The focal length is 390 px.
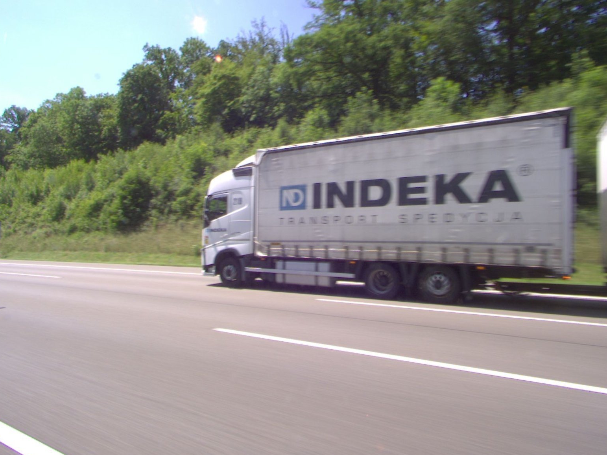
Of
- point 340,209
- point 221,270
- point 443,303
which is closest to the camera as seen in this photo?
point 443,303

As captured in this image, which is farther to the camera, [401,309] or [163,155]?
[163,155]

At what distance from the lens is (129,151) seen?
5002 cm

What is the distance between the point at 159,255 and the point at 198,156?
9894 millimetres

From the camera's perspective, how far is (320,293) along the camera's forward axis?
10915 mm

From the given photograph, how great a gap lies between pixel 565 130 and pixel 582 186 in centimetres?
111

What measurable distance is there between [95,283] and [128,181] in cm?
2252

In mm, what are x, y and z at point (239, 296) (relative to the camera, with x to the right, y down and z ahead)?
(-1702, 1759, 10127)

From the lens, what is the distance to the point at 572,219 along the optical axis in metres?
7.72

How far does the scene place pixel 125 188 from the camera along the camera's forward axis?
33.4 metres

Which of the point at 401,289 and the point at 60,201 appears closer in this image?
the point at 401,289

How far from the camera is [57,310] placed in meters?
8.06

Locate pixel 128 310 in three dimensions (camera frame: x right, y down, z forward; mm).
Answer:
(-3764, 1714, 8164)

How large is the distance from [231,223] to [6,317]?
618 centimetres

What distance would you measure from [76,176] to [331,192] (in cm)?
4381

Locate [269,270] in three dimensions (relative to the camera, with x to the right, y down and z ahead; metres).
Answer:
(-0.99, 1.21, 11.24)

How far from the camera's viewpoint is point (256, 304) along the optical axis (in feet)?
29.1

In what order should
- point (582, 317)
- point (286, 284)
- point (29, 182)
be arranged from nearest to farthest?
point (582, 317) → point (286, 284) → point (29, 182)

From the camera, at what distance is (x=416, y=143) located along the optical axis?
365 inches

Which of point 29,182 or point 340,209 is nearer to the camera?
point 340,209

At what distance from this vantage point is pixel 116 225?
3348cm

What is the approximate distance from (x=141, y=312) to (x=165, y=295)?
85.9 inches

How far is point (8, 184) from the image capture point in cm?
5442
